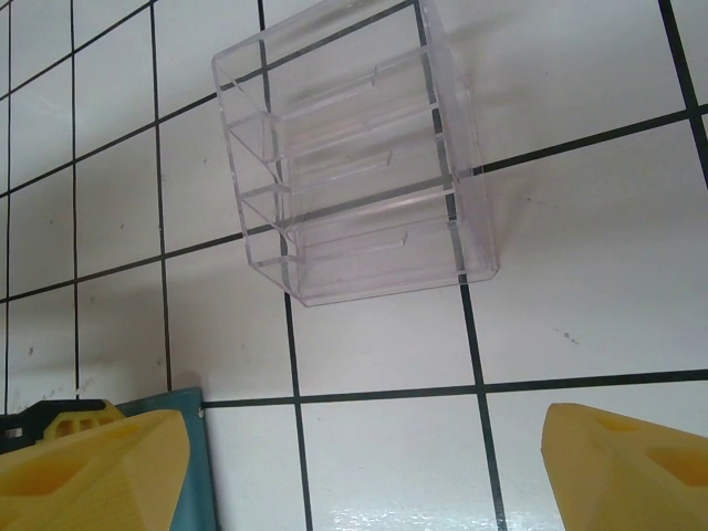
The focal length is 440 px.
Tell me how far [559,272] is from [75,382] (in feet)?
1.13

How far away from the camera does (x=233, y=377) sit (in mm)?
261

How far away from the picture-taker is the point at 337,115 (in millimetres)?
243

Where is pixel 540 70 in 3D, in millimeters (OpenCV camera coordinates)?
(85, -91, 197)

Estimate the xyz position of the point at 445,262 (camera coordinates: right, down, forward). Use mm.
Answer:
(44, -4, 208)

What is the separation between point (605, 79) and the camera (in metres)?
0.18

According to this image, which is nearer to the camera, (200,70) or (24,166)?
(200,70)

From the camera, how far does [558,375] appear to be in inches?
7.18

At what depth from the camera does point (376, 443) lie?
8.50 inches

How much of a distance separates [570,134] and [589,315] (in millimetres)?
79

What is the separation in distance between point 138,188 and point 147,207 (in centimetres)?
1.9

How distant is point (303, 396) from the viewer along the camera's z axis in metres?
0.24

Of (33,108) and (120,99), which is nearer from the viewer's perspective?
(120,99)

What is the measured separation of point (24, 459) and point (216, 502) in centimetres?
22.0

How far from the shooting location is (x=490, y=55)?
0.21 metres

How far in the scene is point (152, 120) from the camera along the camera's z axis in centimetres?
31.7

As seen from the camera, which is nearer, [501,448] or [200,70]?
[501,448]
